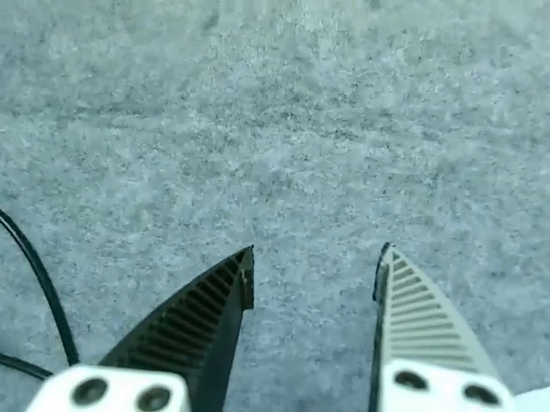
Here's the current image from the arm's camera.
The point at x=136, y=116 and the point at x=430, y=358: which one is nearer to the camera? Reply in plain English.
I'd say the point at x=430, y=358.
i need the depth for the point at x=29, y=221
Reply in plain English.
Maybe 17.9 cm.
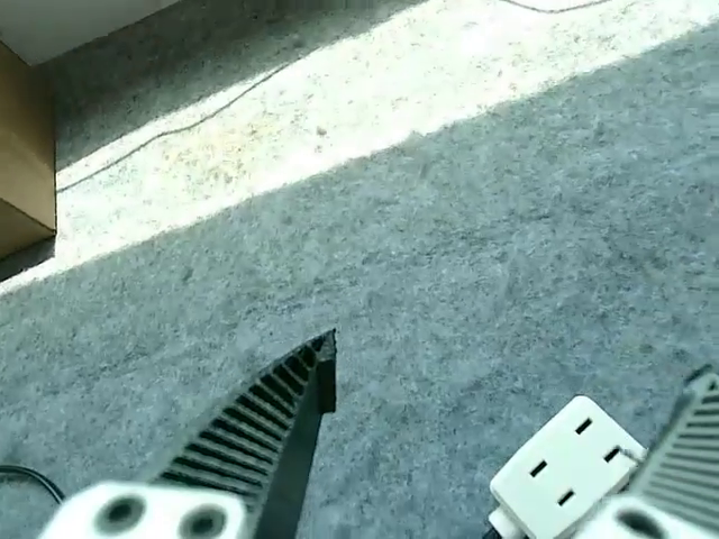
The point at x=576, y=512 and the point at x=285, y=449: which one is nearer to the camera? Reply in plain English.
I'd say the point at x=285, y=449.
i need the depth for the point at x=342, y=460
Reply in plain English.
Maybe 21.7 cm.
